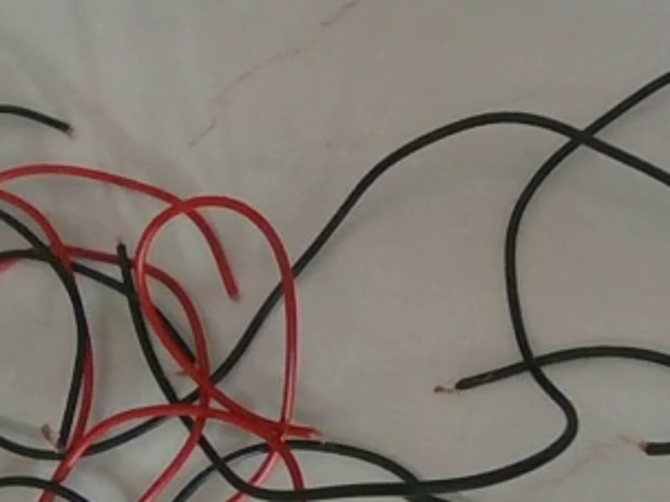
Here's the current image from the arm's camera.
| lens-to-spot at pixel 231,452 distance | 0.270 m |
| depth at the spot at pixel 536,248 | 0.262 m |
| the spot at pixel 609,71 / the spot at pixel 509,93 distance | 0.031 m |
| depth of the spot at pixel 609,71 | 0.270 m |
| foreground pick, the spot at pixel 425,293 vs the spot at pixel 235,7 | the spot at pixel 425,293 |
